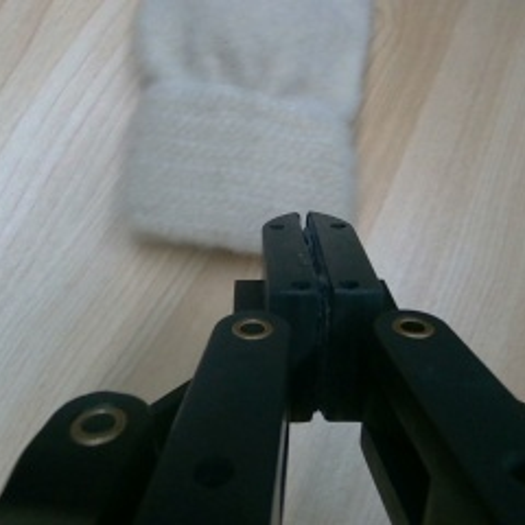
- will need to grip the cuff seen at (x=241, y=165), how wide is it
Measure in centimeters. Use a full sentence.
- In reality, the cuff seen at (x=241, y=165) is 7.9 centimeters wide.
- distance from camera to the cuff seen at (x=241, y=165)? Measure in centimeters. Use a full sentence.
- The cuff seen at (x=241, y=165) sits 16.7 centimeters from the camera.
